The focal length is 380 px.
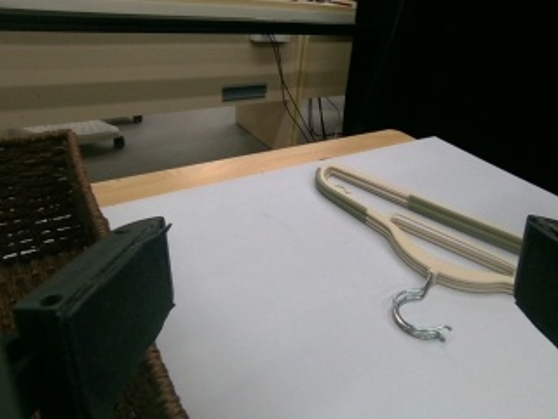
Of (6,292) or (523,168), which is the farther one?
(523,168)

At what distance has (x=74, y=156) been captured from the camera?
0.295 meters

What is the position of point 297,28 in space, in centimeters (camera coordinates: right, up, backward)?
(6.3, 60.5, -126.4)

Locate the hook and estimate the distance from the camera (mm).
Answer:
(400, 322), 329 mm

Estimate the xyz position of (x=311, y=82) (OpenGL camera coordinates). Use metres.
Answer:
(0.154, 0.593, -1.769)

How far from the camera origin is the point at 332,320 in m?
0.331

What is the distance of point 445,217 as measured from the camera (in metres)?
0.470

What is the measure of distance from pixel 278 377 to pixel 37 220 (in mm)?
253

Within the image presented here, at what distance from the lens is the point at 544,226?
0.081 meters

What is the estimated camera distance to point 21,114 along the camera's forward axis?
1.269 meters

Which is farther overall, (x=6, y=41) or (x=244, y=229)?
(x=6, y=41)

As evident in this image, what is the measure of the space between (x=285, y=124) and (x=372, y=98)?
512 mm

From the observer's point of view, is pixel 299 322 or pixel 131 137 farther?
pixel 131 137

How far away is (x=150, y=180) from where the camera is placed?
0.537 m

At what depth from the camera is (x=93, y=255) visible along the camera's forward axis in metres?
0.075

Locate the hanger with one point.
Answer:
[421,227]

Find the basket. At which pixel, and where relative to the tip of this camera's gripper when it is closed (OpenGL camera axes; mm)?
[4,210], offset (-249, 7, -221)

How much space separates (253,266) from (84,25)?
877 mm

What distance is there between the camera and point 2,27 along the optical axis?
0.874 m

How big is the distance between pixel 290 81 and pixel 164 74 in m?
0.558
